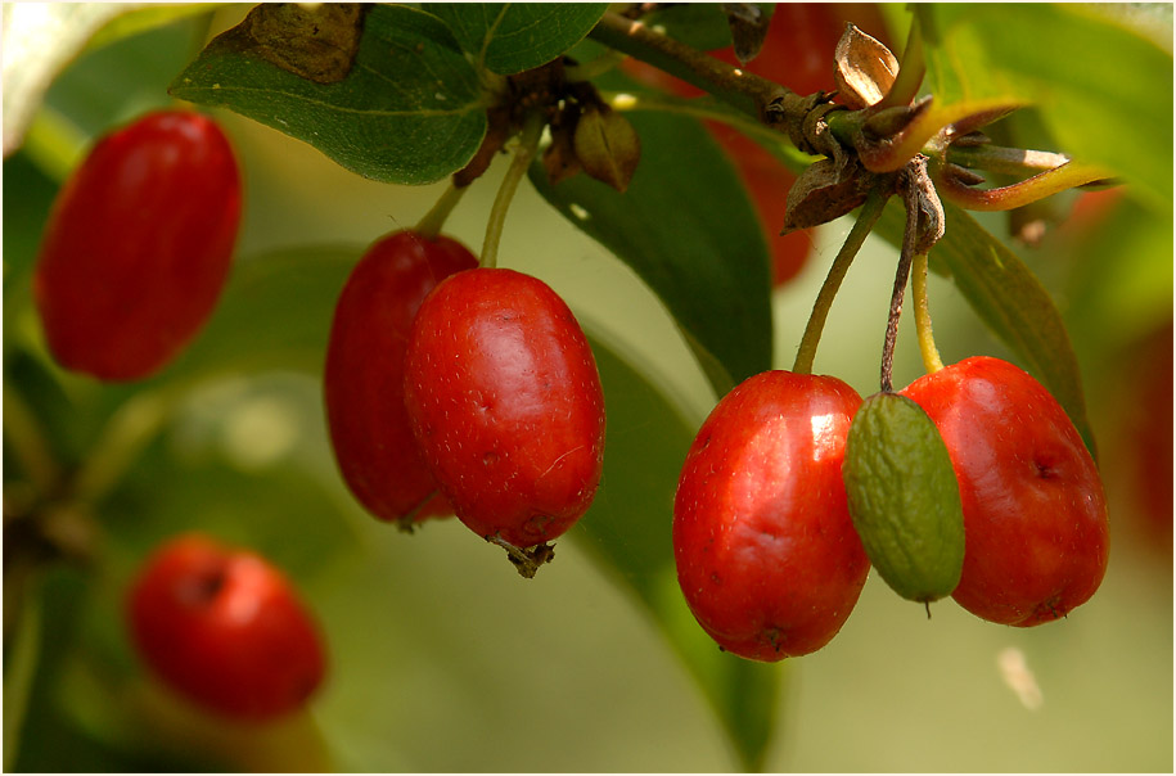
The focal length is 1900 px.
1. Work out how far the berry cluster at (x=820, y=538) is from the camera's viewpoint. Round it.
Maybe 4 inches.
